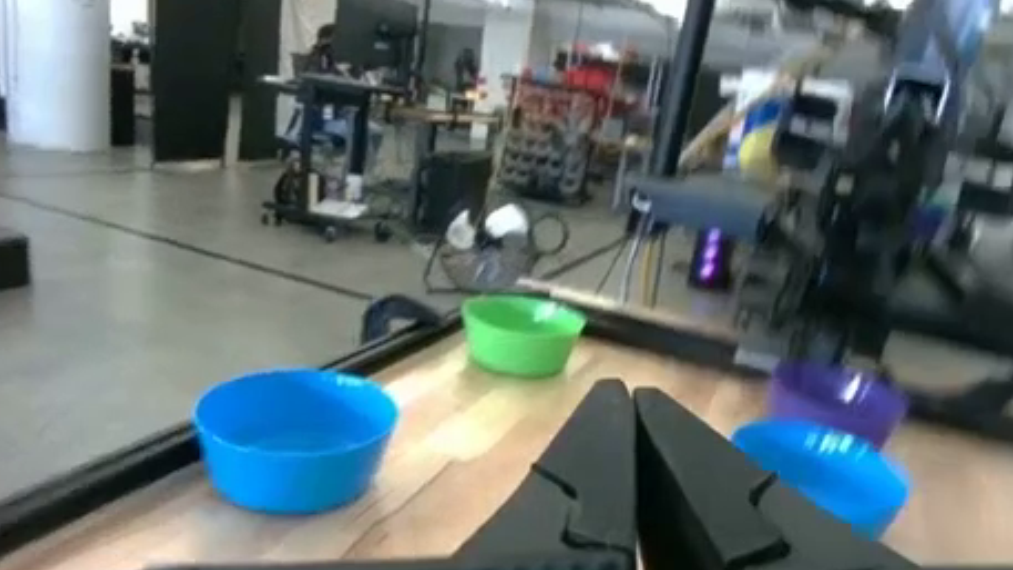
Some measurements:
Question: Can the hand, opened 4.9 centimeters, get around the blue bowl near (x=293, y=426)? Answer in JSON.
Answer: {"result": false}

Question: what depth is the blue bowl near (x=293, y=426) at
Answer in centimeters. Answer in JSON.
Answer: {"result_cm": 41.1}

